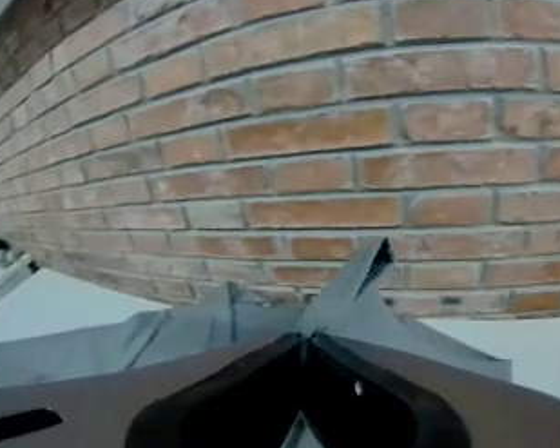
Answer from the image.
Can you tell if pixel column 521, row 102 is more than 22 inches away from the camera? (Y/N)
N
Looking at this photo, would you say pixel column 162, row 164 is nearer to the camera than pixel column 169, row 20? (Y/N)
N
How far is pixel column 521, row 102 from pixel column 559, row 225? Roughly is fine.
about 8 inches
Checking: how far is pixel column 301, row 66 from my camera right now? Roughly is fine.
about 12 inches
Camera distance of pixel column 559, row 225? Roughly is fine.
about 11 inches
